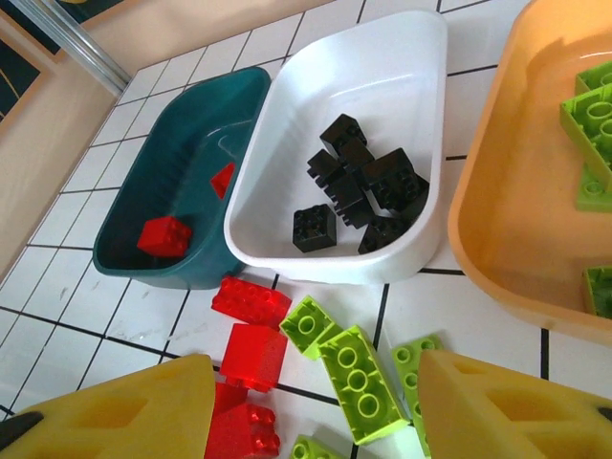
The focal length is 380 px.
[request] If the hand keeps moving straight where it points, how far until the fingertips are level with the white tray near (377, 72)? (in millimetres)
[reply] 339 mm
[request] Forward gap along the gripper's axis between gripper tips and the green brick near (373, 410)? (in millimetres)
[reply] 86 mm
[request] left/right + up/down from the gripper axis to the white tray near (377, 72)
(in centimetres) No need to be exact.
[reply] right 7 cm and up 5 cm
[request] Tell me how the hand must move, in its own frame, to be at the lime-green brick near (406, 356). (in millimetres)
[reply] right 61 mm, down 102 mm and forward 110 mm
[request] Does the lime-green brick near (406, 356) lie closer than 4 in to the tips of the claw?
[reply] no
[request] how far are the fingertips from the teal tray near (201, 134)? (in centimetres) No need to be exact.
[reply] 44 cm
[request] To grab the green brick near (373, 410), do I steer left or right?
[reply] right
